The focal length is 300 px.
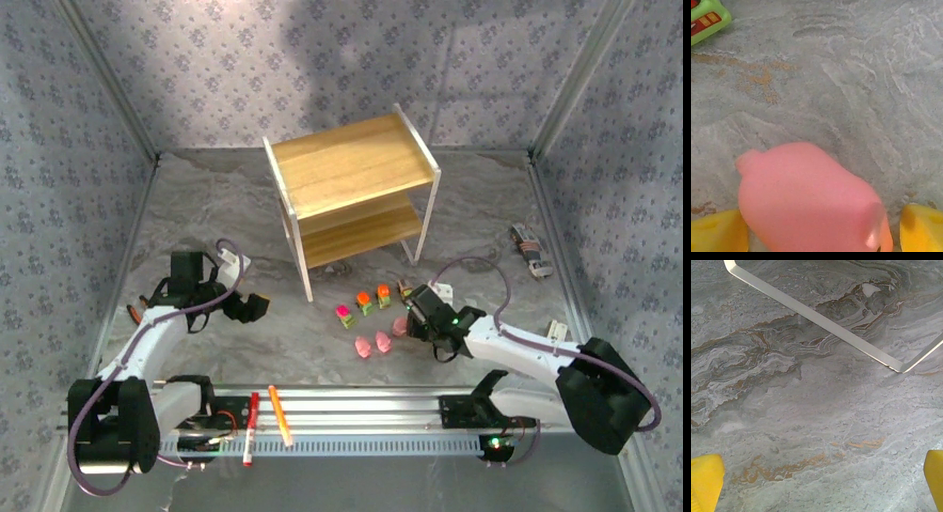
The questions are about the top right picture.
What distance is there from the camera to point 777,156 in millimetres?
83

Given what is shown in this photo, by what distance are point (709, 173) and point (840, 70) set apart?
0.056 metres

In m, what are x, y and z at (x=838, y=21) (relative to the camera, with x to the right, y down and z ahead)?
(0.007, -0.034, 0.096)

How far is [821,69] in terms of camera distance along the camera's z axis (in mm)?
98

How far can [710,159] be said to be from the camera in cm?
10.3

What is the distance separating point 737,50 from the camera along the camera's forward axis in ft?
0.330

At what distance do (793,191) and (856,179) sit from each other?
0.056 ft

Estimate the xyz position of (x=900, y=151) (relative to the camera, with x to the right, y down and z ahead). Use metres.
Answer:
(0.027, 0.008, 0.096)

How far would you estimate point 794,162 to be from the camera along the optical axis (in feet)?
0.265

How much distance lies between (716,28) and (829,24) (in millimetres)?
37

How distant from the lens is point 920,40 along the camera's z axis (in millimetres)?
94

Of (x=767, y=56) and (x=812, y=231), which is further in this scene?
(x=767, y=56)

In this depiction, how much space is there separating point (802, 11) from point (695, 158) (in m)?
0.061

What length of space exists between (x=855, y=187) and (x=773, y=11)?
62 millimetres

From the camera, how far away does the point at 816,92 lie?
0.323ft

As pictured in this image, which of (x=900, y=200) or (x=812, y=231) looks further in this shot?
(x=900, y=200)

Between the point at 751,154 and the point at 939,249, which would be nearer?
the point at 939,249

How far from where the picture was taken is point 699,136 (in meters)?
0.103

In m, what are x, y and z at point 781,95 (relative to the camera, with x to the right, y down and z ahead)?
(-0.012, -0.010, 0.100)

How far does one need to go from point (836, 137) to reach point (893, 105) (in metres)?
0.021

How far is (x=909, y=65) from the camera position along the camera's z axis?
0.095m
